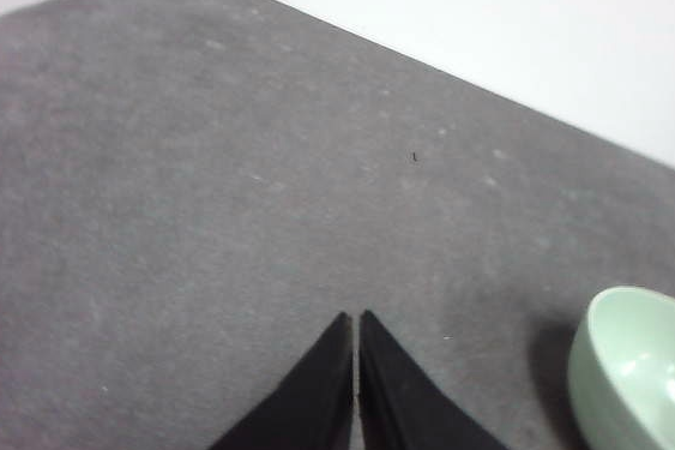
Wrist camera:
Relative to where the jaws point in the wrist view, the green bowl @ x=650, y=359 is 5.2 in down.
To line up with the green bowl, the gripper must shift right.
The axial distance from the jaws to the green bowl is 6.6 in.
